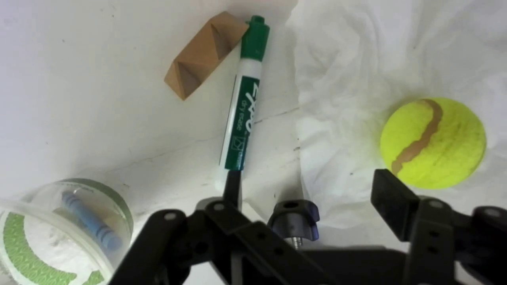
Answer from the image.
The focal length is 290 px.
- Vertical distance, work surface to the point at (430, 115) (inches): 1.7
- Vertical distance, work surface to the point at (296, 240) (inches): 1.6
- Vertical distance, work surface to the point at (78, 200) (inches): 2.0
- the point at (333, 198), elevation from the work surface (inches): 0.0
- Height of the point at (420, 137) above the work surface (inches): 1.8
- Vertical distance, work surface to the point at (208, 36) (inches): 0.8
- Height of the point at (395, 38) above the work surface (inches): 0.6
